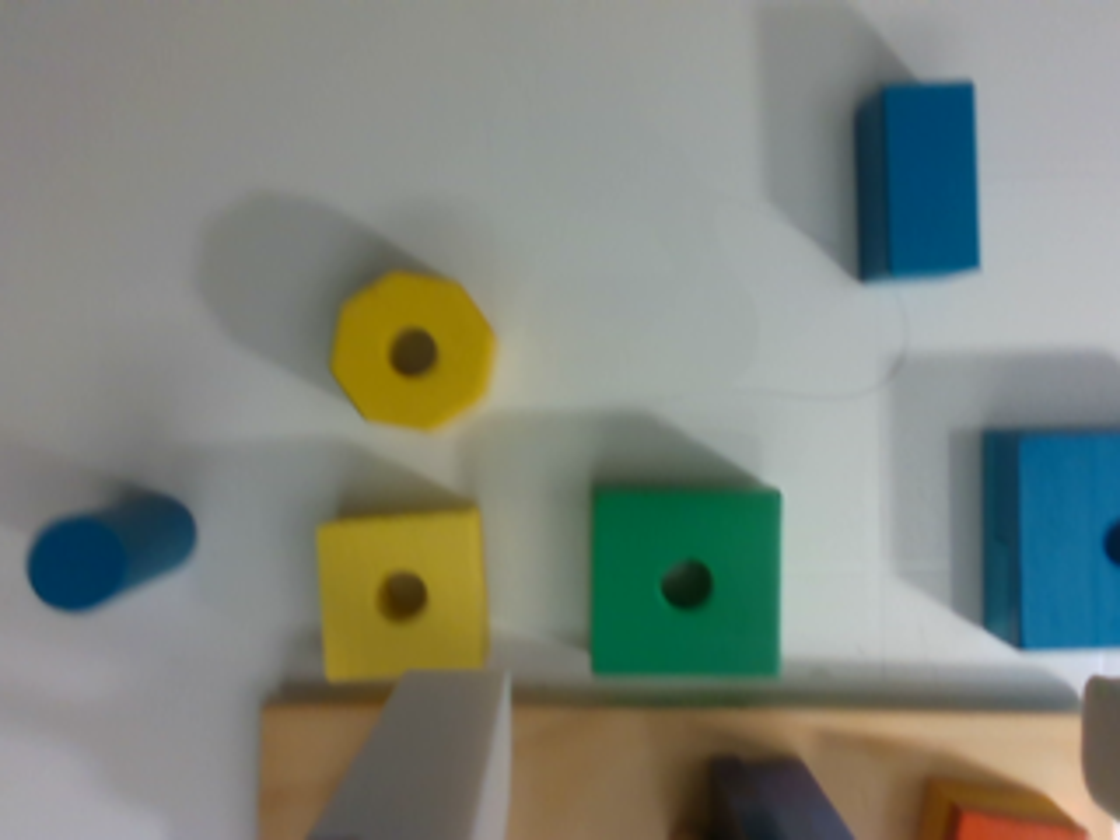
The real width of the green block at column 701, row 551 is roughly 5.8 centimeters.
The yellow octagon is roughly 4.8 centimeters across.
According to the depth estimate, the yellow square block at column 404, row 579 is 36.1 centimeters from the camera.
